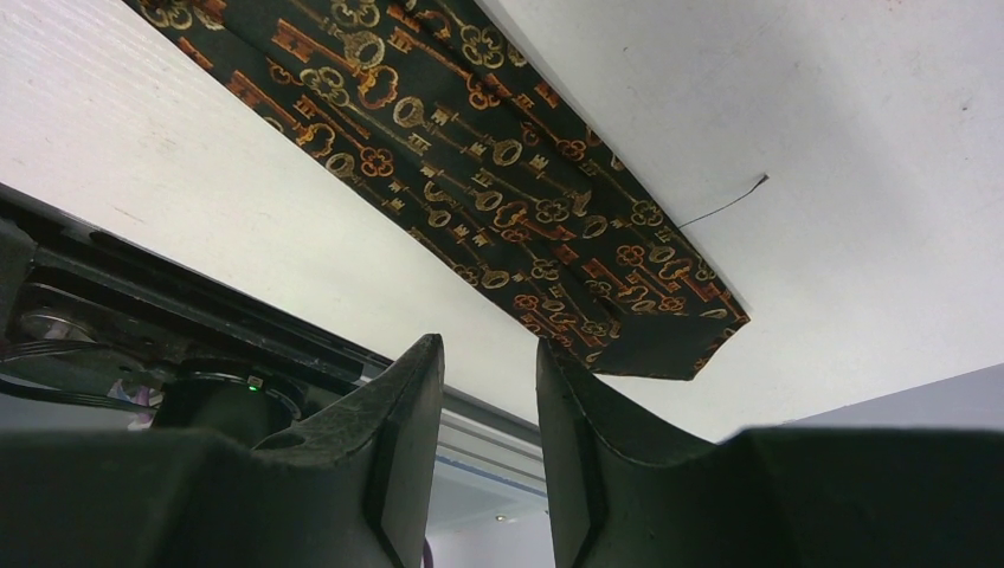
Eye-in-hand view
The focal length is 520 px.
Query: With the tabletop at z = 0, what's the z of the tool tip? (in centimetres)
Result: 5.0 centimetres
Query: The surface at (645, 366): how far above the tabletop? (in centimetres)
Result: 0.0 centimetres
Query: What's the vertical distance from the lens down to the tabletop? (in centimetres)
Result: 13.0 centimetres
